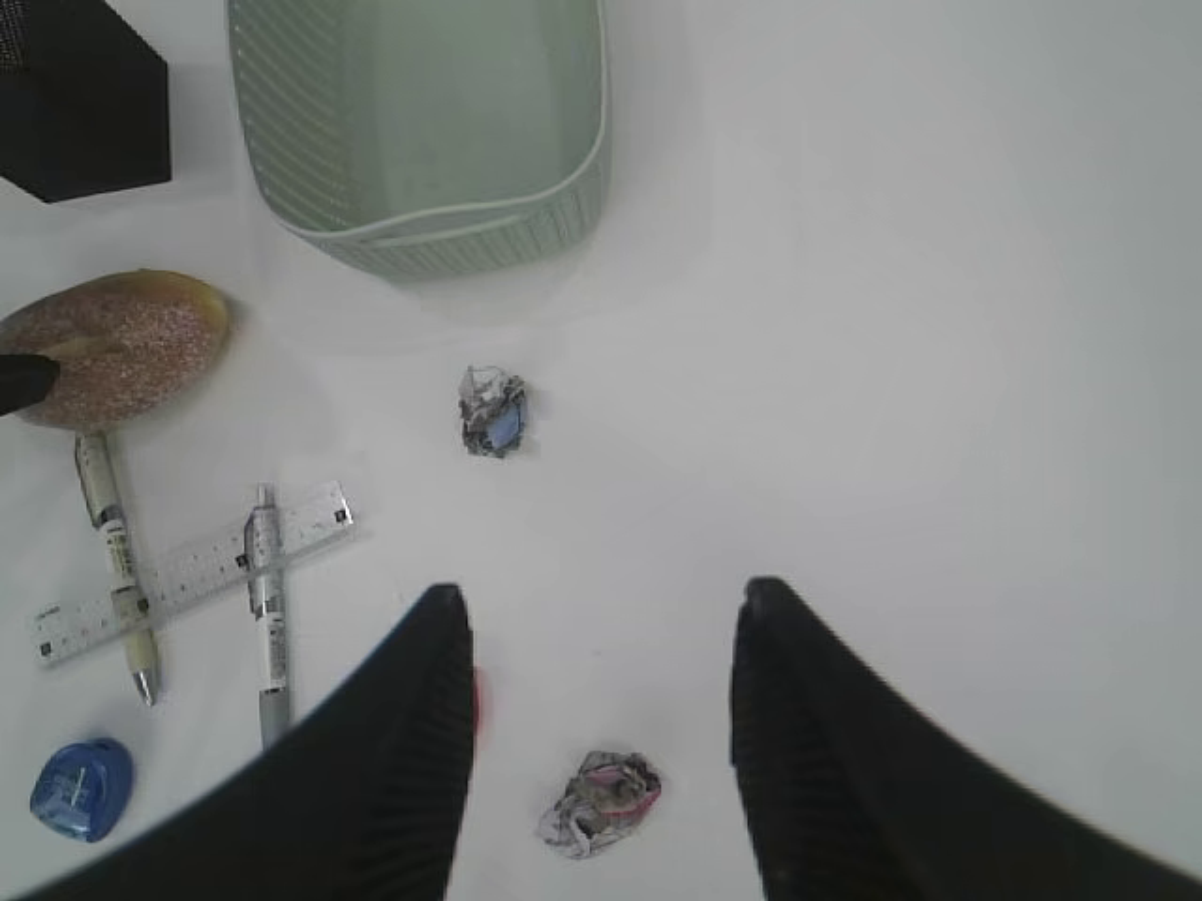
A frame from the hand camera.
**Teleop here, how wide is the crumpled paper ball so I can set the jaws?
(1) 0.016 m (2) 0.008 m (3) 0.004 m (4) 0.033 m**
4

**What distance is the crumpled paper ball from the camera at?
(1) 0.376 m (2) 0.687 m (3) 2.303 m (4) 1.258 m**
1

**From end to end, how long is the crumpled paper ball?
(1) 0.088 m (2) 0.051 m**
2

